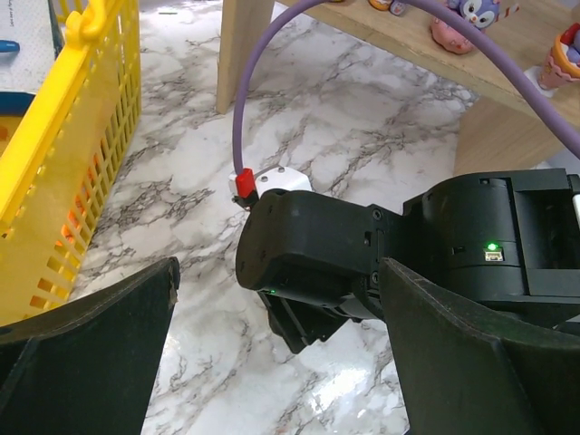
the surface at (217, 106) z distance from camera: 51 cm.
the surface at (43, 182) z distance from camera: 25 cm.
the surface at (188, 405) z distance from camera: 38 cm.
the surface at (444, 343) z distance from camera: 9 cm.
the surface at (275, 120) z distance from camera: 54 cm.
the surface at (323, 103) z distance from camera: 57 cm.
